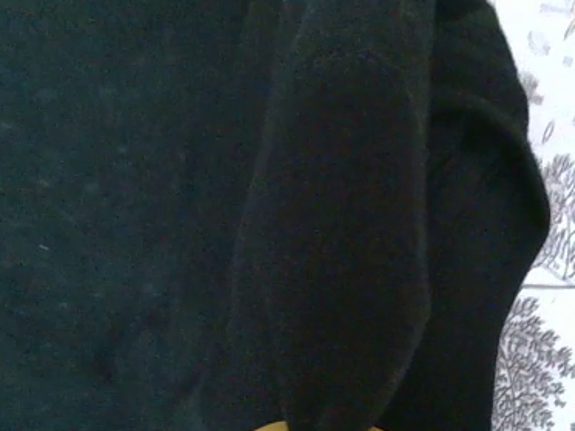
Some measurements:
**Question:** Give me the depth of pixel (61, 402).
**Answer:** 7.2 inches.

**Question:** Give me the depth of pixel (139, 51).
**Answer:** 7.9 inches.

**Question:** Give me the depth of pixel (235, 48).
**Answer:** 7.9 inches.

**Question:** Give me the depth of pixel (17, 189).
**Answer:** 7.6 inches.

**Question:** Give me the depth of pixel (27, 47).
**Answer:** 7.8 inches.

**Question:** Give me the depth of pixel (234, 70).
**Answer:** 7.8 inches.

